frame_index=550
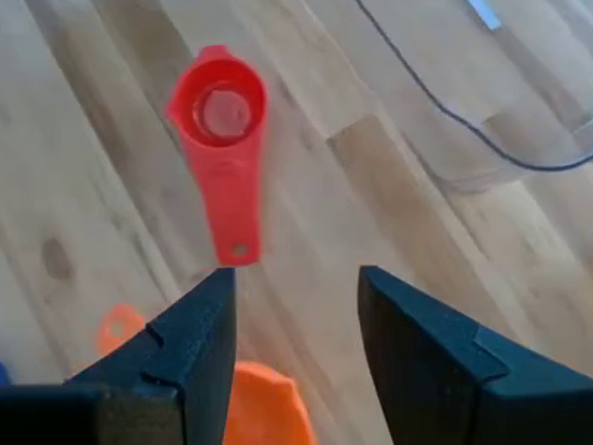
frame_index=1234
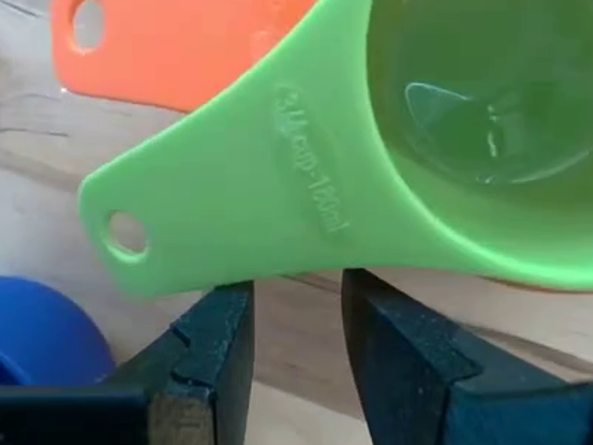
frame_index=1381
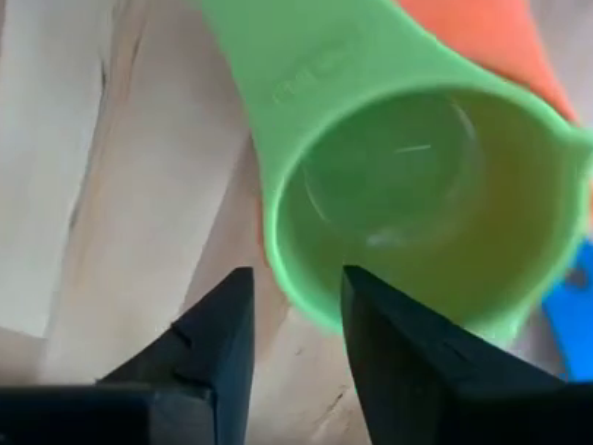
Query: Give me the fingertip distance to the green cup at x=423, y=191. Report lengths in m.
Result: 0.066
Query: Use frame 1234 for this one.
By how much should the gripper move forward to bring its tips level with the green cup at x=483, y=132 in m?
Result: 0.029
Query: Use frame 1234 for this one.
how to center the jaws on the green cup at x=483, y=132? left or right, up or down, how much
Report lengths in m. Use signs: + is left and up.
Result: [-0.050, +0.029]
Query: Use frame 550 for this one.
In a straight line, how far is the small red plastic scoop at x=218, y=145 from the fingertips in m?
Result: 0.204
